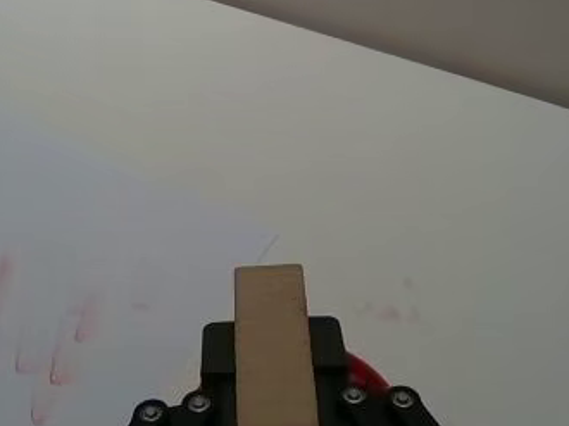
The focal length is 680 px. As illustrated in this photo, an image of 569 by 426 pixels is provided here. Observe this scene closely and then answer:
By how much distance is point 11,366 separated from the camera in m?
0.220

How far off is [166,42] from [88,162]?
3.89 inches

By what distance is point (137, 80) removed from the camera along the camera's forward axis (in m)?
0.332

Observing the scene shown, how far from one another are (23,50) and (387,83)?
19.1 centimetres

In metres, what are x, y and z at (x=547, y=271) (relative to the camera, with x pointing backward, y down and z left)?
(-0.284, 0.024, -0.108)

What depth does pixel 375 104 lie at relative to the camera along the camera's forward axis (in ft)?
1.148

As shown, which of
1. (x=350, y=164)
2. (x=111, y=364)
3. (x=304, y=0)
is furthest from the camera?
(x=304, y=0)

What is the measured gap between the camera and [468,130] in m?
0.344

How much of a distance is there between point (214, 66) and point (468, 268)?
164 millimetres

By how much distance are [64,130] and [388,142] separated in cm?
15.3

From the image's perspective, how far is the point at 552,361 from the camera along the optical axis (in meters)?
0.256

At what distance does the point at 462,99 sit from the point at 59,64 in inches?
8.31

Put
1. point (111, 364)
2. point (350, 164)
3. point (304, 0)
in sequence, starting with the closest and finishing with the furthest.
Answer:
point (111, 364), point (350, 164), point (304, 0)

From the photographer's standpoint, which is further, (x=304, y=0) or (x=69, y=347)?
(x=304, y=0)

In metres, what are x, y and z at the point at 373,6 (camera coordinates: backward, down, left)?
(-0.395, -0.122, -0.052)

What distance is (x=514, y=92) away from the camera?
393 mm

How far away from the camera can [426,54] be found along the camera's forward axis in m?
0.400

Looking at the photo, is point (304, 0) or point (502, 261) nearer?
point (502, 261)

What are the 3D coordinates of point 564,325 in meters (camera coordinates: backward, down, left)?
(-0.267, 0.043, -0.107)

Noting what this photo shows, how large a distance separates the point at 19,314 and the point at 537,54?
300mm

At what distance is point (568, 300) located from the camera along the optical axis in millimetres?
275

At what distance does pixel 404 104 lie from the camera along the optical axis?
0.353 metres

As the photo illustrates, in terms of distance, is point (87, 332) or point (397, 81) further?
point (397, 81)
